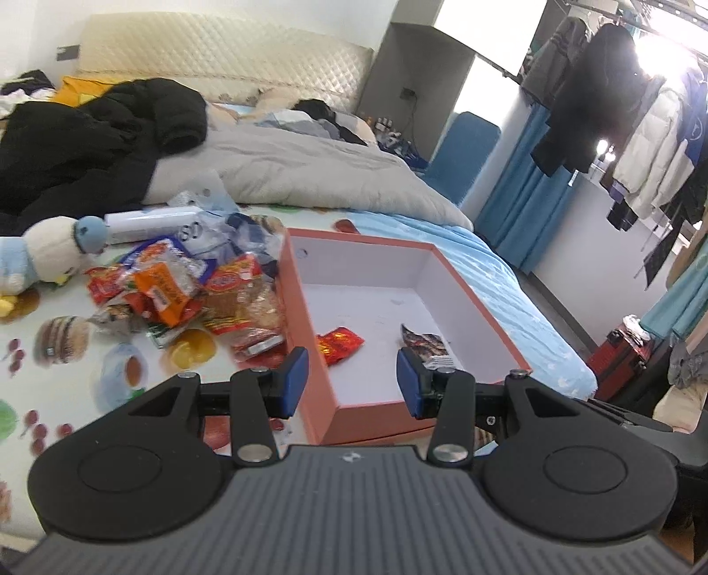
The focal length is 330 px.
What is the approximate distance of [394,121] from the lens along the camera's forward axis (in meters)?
2.104

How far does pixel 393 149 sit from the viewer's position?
1995 millimetres

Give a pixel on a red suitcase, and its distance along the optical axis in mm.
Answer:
[624, 358], 1192 mm

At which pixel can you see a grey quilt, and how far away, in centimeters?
[288,173], 83.7 centimeters

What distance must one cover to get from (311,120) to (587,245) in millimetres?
1913

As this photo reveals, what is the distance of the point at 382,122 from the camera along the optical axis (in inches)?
81.74

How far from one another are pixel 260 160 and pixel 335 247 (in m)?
0.405

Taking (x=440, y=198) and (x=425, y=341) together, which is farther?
(x=440, y=198)

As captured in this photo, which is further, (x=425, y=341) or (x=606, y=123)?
(x=606, y=123)

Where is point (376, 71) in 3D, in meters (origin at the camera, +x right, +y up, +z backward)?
(0.139, 1.334, -1.827)

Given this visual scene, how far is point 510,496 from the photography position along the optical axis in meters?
0.044

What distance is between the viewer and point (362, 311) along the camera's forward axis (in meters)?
0.607

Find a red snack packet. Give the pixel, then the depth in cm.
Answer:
[339, 345], 50.7 cm

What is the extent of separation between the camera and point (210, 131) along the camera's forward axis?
0.826m

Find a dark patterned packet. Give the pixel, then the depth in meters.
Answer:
(425, 345), 0.511 meters

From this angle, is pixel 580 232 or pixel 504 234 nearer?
pixel 580 232

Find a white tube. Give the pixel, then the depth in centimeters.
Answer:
(151, 221), 53.5 centimeters

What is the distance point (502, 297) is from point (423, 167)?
4.543ft

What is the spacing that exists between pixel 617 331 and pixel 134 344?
1836 mm

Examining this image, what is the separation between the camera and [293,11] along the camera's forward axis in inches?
56.94

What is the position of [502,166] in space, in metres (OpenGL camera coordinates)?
(1.119, 0.849, -2.222)

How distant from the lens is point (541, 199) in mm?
2006

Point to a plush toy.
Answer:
[40, 257]
